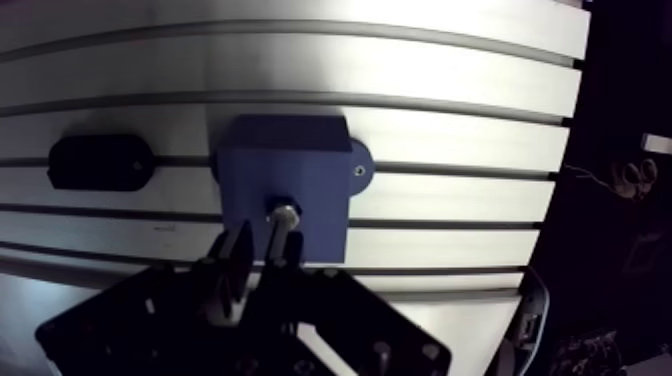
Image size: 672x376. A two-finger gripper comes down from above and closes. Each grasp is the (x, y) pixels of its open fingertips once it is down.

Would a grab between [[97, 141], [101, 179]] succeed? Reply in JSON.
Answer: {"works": false, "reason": "too_narrow"}

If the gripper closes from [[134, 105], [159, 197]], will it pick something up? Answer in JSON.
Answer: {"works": false, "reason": "slips"}

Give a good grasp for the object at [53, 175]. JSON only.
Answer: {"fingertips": [[84, 116], [110, 203]]}

